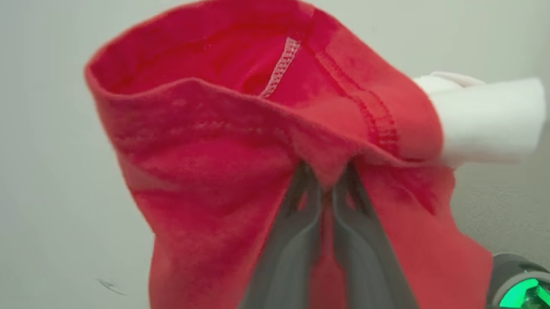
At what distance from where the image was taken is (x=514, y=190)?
59.0cm

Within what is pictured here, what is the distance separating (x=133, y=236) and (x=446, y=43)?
692 millimetres

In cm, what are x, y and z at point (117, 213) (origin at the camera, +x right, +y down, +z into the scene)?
(-22.6, 8.4, 54.1)

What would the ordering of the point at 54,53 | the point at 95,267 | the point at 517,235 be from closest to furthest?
the point at 54,53 → the point at 517,235 → the point at 95,267

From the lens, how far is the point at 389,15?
577 millimetres

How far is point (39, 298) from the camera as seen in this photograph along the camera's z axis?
1.812 ft

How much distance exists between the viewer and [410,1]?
1.906ft

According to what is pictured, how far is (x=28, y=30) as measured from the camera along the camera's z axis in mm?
389

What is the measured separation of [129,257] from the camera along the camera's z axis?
23.14 inches

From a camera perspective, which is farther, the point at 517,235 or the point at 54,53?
the point at 517,235

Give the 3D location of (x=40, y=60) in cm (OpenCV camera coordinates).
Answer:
(-26.2, -10.7, 40.8)

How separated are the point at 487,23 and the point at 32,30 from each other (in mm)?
826

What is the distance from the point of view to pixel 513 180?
620 millimetres

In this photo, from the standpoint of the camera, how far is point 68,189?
0.494 m

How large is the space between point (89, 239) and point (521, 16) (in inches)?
39.74

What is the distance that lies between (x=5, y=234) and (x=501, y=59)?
1.025 meters

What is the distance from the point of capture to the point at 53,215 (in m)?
0.502

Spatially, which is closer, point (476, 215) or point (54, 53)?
point (54, 53)

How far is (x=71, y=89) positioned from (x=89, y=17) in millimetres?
89

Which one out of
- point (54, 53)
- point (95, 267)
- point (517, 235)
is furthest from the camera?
point (95, 267)

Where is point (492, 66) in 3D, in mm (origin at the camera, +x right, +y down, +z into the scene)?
(549, -221, 770)

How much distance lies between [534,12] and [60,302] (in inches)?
45.67
